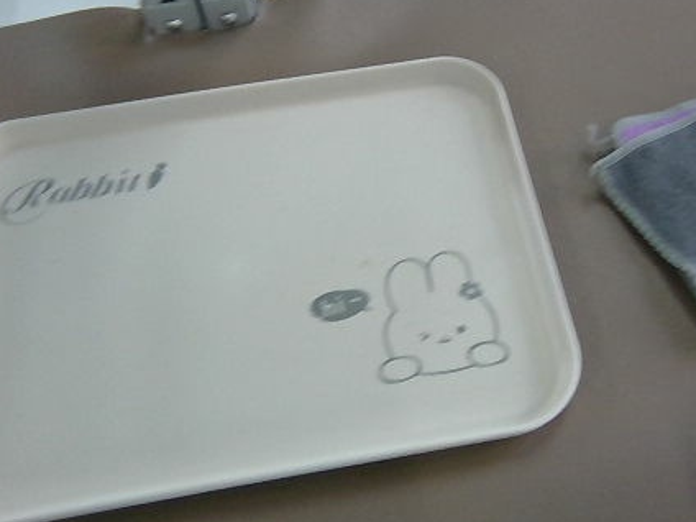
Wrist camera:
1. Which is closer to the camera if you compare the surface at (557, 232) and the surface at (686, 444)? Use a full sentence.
Between the surface at (557, 232) and the surface at (686, 444), the one closer to the camera is the surface at (686, 444).
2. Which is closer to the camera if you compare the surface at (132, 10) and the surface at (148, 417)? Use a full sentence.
Between the surface at (132, 10) and the surface at (148, 417), the one closer to the camera is the surface at (148, 417).
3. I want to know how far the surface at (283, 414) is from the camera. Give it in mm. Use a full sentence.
In camera coordinates, the surface at (283, 414) has a depth of 347 mm.
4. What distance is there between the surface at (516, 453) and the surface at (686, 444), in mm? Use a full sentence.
The surface at (516, 453) and the surface at (686, 444) sit about 74 mm from each other.
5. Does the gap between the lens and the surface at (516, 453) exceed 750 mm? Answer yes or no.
no
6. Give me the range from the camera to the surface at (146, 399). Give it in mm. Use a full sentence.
The distance from the camera to the surface at (146, 399) comes out to 357 mm.
